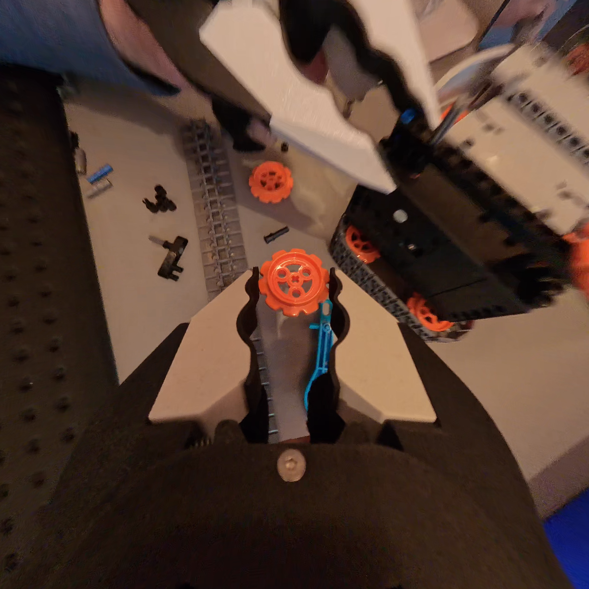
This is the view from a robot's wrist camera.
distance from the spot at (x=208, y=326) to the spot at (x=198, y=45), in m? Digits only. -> 0.112
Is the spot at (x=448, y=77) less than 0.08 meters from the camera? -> Nope
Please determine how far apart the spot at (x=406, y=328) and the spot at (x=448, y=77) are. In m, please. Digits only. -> 0.128
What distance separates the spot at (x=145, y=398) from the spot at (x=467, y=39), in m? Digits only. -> 0.433
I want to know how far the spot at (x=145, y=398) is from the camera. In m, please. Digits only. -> 0.065
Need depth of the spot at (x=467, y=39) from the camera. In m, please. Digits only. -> 0.270
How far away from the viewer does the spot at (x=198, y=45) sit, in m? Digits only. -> 0.099
